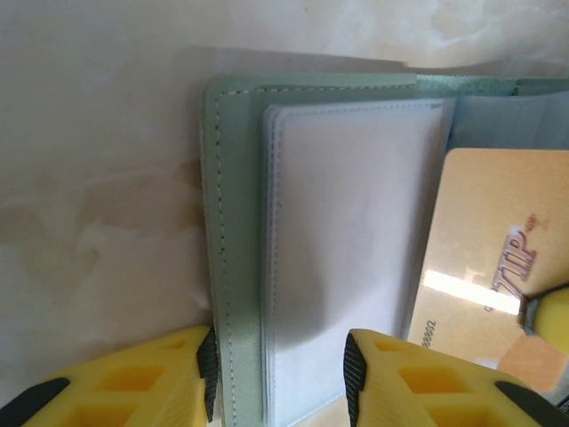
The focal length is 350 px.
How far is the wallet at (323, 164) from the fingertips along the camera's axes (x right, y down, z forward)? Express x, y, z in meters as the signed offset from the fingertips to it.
(0.010, -0.047, -0.011)

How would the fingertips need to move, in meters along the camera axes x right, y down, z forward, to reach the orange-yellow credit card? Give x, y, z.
(0.065, -0.026, 0.010)

